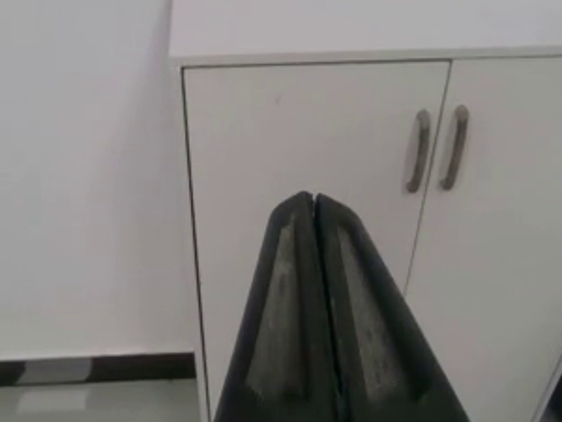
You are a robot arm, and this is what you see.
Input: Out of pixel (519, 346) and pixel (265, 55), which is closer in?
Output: Pixel (265, 55)
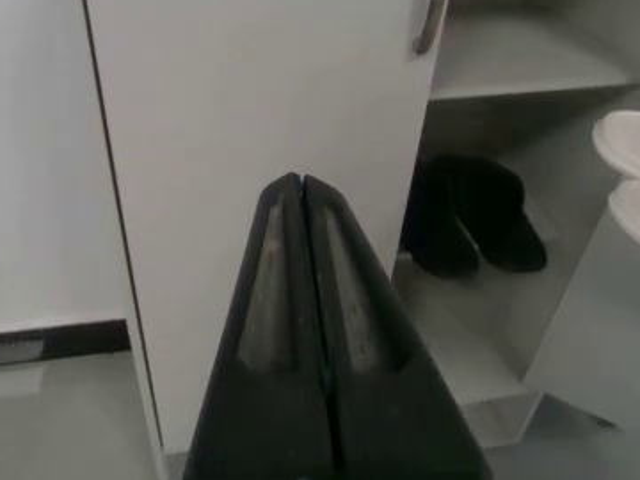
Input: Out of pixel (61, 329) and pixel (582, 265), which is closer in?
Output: Pixel (582, 265)
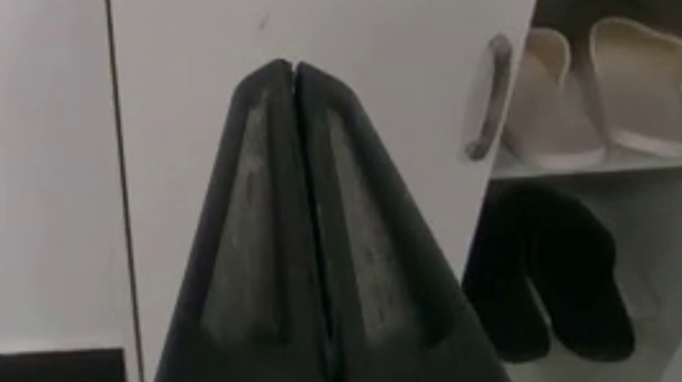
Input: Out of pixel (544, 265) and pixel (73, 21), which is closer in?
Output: Pixel (73, 21)
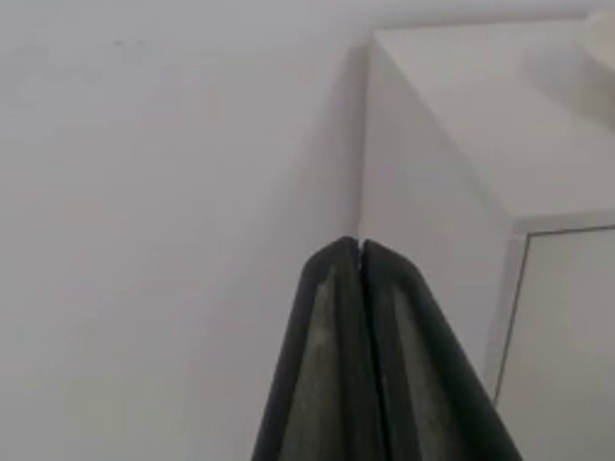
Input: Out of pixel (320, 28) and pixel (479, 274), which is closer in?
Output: Pixel (479, 274)
